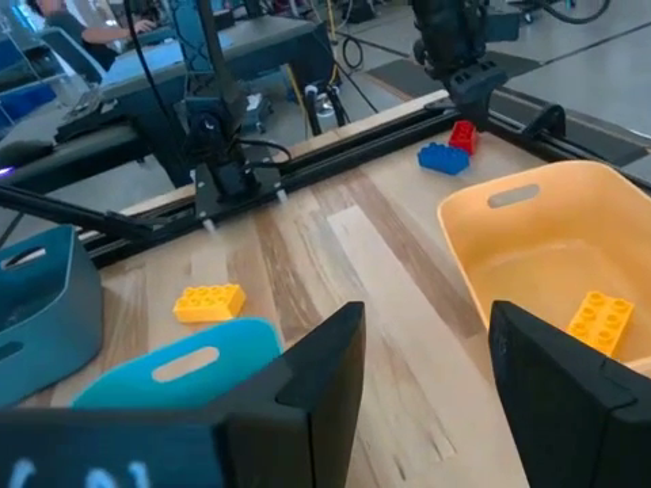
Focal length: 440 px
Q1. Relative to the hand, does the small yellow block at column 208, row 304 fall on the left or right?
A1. left

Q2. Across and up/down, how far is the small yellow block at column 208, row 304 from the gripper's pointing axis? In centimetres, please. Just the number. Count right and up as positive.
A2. [-19.0, -14.8]

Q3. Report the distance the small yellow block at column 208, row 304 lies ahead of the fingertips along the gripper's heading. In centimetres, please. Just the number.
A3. 28.9

